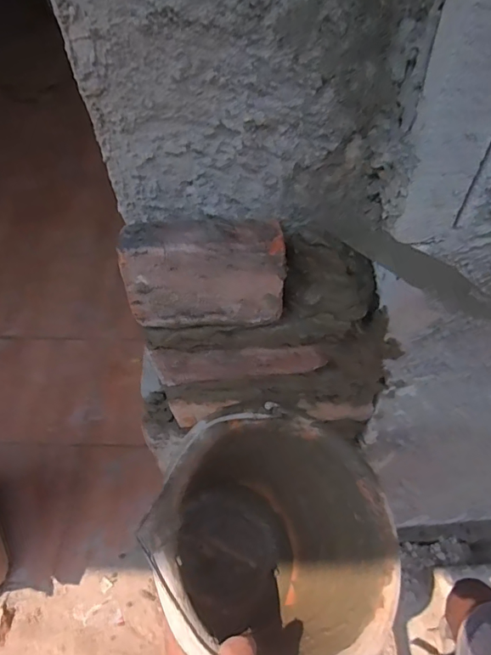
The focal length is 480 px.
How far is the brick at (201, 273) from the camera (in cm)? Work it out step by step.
Endpoints: (120, 273), (286, 270)
Physical size ≈ 15.1 cm
Size in pixels = sqrt((286 - 120)^2 + (273 - 270)^2) = 166 px
Depth = focal length * physical size / size in pixels = 480 * 15.1 / 166 = 43.7 cm
